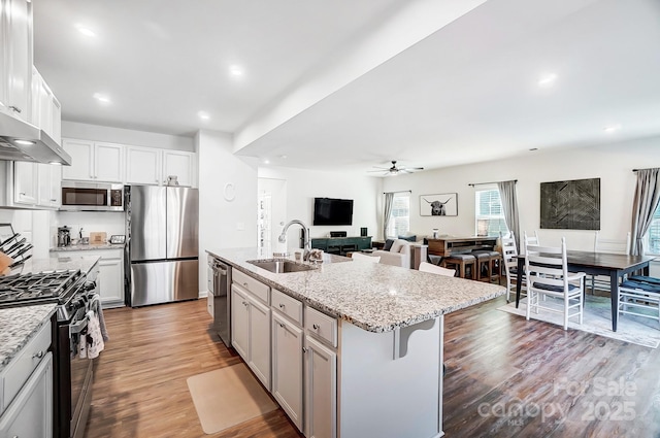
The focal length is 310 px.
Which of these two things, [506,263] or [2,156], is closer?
[2,156]

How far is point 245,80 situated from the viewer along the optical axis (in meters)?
3.09

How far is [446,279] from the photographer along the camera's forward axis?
2.01m

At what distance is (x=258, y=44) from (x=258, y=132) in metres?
1.74

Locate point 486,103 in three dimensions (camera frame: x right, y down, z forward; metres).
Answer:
(1.63, -1.20, 3.20)

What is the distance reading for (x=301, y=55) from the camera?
2600 mm

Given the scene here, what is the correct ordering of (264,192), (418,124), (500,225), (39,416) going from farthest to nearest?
(264,192)
(500,225)
(418,124)
(39,416)

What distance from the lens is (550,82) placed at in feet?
8.89

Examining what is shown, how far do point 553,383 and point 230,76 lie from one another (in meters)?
3.83

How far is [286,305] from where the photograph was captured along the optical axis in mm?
1799

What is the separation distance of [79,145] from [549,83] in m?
5.62

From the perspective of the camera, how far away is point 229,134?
5.09 m

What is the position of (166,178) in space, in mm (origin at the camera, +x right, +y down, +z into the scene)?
(-2550, -627, 4781)

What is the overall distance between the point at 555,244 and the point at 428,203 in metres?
2.90

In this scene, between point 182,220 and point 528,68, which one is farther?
point 182,220

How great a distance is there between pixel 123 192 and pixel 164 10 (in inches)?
126

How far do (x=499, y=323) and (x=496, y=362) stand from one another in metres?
1.15

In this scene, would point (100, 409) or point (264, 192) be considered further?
point (264, 192)

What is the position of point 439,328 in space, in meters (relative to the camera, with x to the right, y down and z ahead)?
(0.64, 0.64, 1.79)

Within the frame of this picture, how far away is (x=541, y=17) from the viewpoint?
1.68 metres

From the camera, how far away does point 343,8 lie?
202cm

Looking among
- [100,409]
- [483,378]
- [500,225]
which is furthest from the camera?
[500,225]

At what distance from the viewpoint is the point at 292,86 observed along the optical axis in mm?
3189
